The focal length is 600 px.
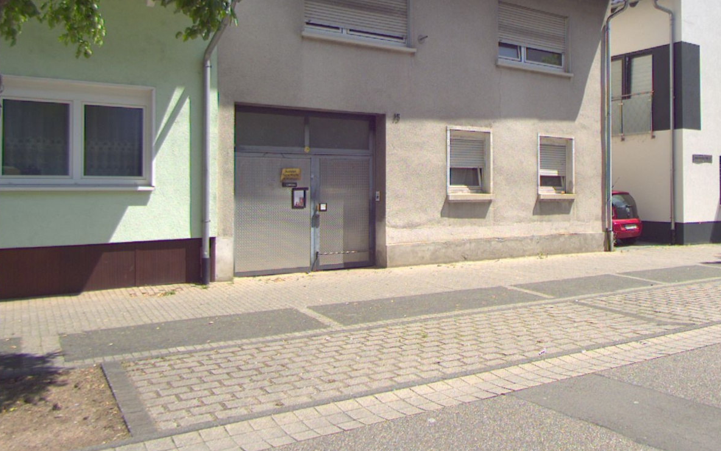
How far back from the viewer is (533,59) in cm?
1310

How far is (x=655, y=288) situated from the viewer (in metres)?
8.69

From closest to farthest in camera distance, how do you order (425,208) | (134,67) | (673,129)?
(134,67) < (425,208) < (673,129)

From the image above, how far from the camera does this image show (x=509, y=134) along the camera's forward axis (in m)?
12.6

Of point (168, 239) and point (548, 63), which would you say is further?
point (548, 63)

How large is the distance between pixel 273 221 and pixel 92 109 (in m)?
3.28

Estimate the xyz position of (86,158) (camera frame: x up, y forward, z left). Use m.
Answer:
(0.92, 8.64, 3.87)

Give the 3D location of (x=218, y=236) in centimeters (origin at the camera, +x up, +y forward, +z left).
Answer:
(-14, 955, 222)

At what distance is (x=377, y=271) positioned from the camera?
10.2 m

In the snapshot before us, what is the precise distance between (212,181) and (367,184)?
3.07 m

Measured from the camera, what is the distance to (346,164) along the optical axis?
11.0 meters

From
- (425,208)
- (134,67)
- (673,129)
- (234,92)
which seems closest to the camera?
(134,67)

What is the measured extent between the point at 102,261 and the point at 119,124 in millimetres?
1929

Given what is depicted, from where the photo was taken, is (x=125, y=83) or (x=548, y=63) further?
(x=548, y=63)

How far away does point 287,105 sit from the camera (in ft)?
34.1

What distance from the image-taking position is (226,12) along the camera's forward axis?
5.56 meters

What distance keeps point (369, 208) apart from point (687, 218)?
10062 mm

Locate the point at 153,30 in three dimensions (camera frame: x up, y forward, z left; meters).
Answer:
(2.76, 8.77, 3.03)

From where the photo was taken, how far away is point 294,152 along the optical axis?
10.5 meters

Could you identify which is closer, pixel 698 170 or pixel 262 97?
pixel 262 97

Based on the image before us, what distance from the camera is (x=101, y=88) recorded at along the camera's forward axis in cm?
864

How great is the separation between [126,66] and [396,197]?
5.12 m

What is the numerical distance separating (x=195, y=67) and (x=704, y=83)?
47.5ft
